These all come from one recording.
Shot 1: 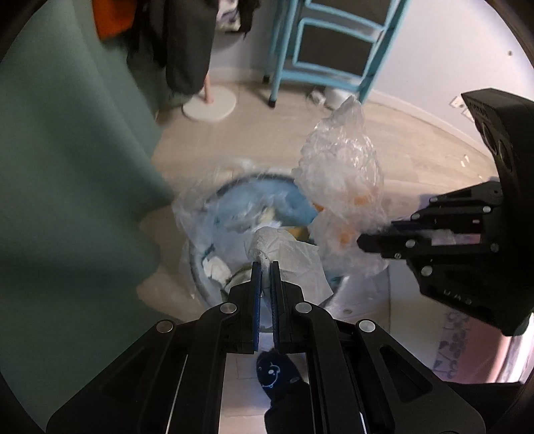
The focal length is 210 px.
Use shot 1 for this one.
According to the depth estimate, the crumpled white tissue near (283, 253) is twelve centimetres from the camera.
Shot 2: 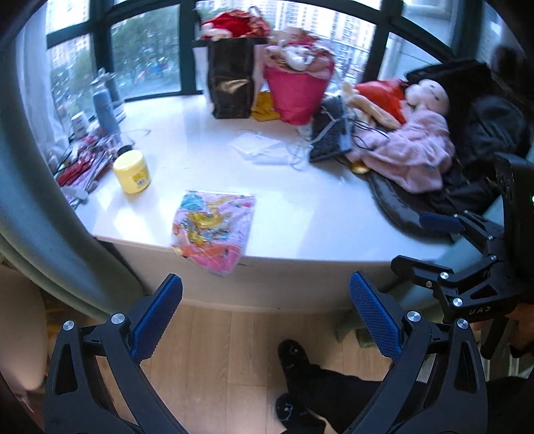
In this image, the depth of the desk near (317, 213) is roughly forty-two centimetres.
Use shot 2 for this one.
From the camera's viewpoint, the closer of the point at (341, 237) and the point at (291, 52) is the point at (341, 237).
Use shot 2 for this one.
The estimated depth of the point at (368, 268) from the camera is thirty-seven centimetres.
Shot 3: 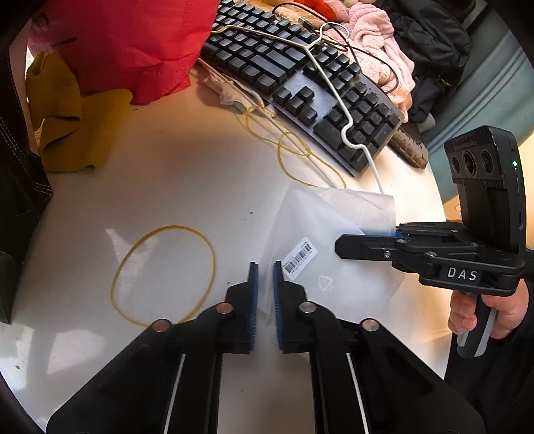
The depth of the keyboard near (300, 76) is twenty centimetres.
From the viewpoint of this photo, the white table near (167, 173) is fourteen centimetres away.
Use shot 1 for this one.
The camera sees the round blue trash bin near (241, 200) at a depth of thirty-two centimetres.
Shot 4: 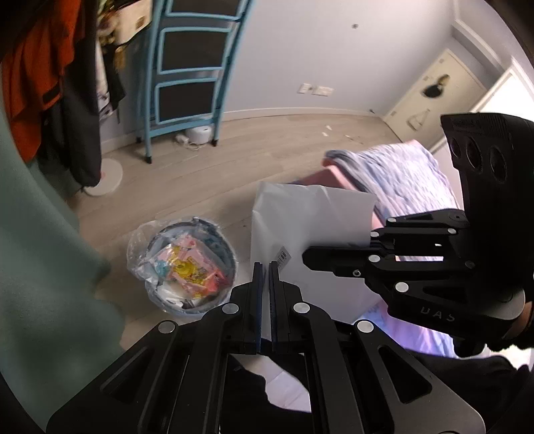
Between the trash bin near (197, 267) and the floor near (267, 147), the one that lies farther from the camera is the floor.
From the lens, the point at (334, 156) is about sixty-three centimetres away.
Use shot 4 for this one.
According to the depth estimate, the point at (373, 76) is one hundred fifty-seven centimetres from the camera.
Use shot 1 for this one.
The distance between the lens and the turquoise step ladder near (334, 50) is fifty centimetres.
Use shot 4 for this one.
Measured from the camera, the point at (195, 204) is eighty-seven centimetres away.
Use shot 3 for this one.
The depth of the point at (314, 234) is fifteen centimetres.
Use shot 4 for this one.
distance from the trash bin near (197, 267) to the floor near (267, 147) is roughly ninety-three centimetres
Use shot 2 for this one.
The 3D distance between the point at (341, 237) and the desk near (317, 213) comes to seven centimetres.
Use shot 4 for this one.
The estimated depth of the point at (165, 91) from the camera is sixty-three centimetres.
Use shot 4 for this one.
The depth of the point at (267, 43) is eighty centimetres.
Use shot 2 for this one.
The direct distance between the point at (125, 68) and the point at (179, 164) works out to eighty-one centimetres.
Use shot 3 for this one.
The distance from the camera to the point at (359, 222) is fifteen centimetres.
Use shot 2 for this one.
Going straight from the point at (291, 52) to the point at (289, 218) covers fifty-one centimetres.
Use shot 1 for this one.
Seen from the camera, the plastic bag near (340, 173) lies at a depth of thirteen centimetres.
